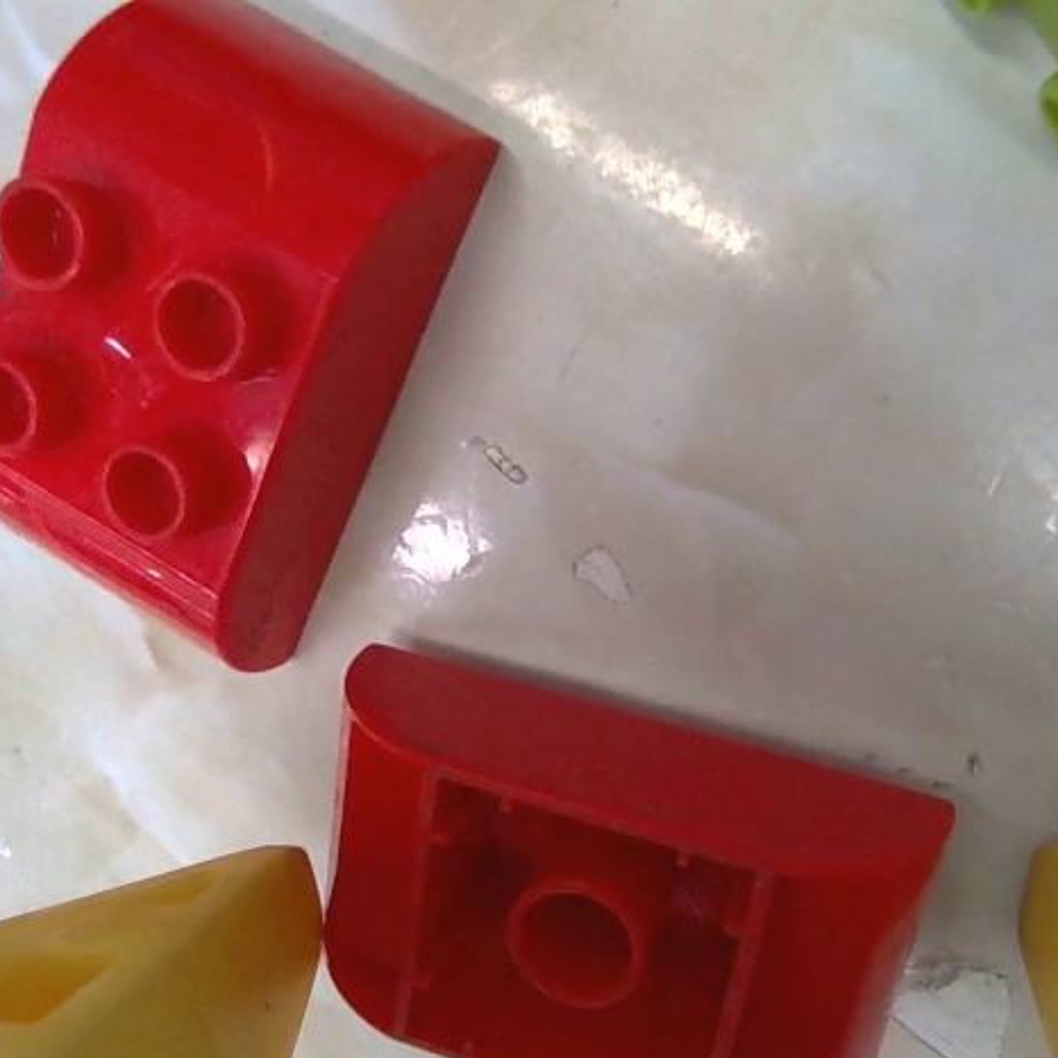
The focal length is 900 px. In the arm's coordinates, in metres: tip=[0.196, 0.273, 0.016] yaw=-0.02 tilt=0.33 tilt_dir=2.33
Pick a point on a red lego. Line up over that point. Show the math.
Red lego: pixel (234, 214)
Going straight down, the gripper lands at: (671, 892)
Gap right in the image ≈ -0.035 m
Gap up in the image ≈ 0.067 m
Image right, in the arm's axes = (cos(yaw), sin(yaw)) = (cos(-0.02), sin(-0.02)) = (1.000, -0.020)
Image up, in the arm's axes = (-sin(yaw), cos(yaw)) = (0.020, 1.000)
Move = gap right * image right + gap up * image up = -0.035 * (1.000, -0.020) + 0.067 * (0.020, 1.000) = (-0.034, 0.068) m
Target = tip + move = (0.196, 0.273) + (-0.034, 0.068) = (0.162, 0.341) m
Distance to move = sqrt((-0.034)^2 + 0.068^2) = 0.076 m
Lined up before the move (within 0.02 m)? 0.076 >= 0.02, so no
